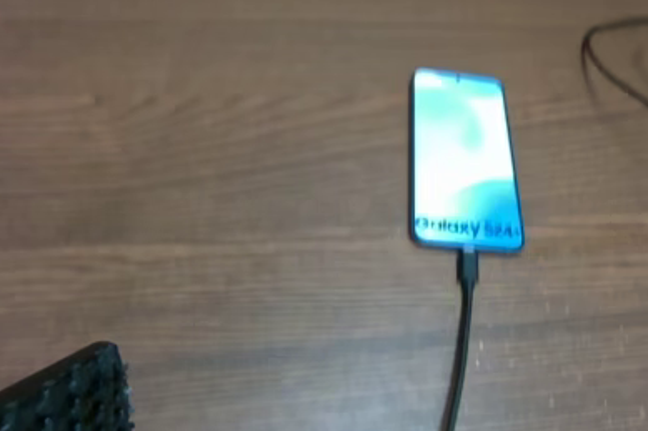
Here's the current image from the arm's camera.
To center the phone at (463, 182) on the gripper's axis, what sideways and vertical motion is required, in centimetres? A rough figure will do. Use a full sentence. The alignment correction needed for the phone at (463, 182) in the gripper frame is 5 centimetres to the right and 9 centimetres down.
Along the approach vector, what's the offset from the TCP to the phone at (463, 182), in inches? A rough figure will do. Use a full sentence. Moving straight along its axis, the tool tip reaches the level of the phone at (463, 182) after 11 inches.
